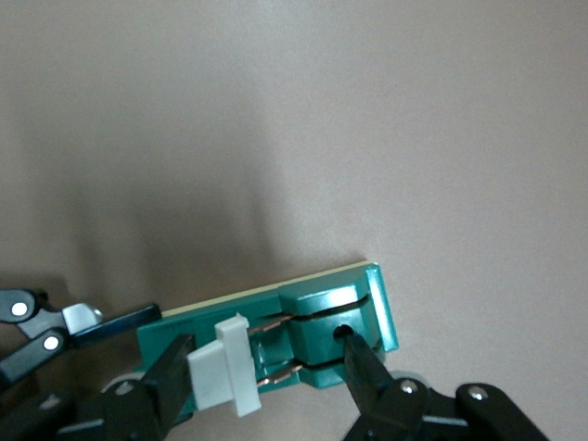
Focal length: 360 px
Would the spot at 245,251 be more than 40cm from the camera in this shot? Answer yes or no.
No.
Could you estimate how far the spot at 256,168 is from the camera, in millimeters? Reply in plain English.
The depth of the spot at 256,168 is 200mm.
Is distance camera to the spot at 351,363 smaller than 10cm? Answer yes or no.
No.
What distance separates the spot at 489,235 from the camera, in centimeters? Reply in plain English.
In camera coordinates, the spot at 489,235 has a depth of 20.7cm.
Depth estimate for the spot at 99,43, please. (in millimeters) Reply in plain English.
The spot at 99,43 lies at roughly 197mm from the camera.
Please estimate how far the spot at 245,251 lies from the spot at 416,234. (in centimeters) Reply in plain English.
Taking depth into account, the spot at 245,251 and the spot at 416,234 are 9.7cm apart.
